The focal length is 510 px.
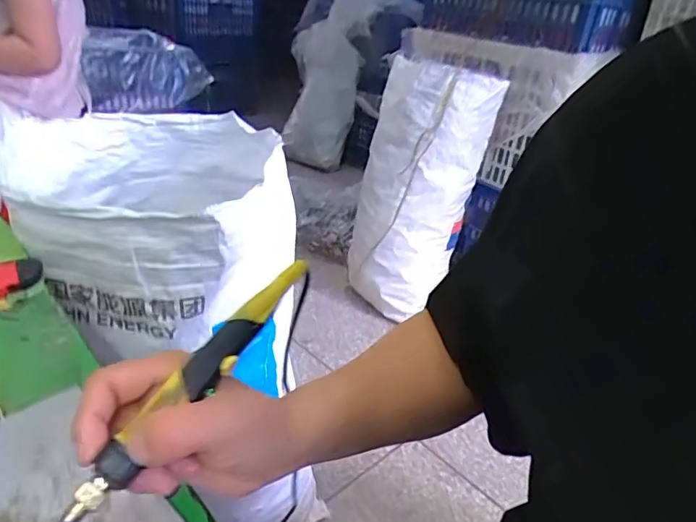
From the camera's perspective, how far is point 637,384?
285 millimetres

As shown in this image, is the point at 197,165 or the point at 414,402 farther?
the point at 197,165

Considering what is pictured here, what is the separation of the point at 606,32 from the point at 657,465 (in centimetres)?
144.5

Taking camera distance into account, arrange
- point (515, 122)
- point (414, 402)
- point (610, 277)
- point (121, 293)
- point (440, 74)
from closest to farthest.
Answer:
point (610, 277) < point (414, 402) < point (121, 293) < point (440, 74) < point (515, 122)

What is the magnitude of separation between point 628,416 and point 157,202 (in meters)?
0.753

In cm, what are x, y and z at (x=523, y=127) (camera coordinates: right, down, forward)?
(52.4, -39.9, 153.4)

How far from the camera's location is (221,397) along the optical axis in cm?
25.5

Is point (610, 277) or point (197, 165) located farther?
point (197, 165)

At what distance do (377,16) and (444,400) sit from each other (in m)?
2.317

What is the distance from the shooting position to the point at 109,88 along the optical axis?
239.8cm

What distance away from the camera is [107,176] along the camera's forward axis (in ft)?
2.641

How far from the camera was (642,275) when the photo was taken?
10.99 inches

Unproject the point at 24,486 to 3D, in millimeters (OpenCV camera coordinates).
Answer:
(-188, 131, 298)

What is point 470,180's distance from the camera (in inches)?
60.75

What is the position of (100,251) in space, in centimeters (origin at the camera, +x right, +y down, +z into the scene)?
(-24.9, -0.9, 51.7)

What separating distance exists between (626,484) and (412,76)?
1408 millimetres

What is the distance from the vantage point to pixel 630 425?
0.286m

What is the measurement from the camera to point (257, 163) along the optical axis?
0.768m

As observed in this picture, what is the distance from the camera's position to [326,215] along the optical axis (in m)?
1.961

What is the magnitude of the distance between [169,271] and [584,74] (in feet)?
4.388

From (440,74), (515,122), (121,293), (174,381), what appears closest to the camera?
(174,381)

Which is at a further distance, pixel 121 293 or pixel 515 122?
pixel 515 122

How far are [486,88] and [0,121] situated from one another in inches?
55.65
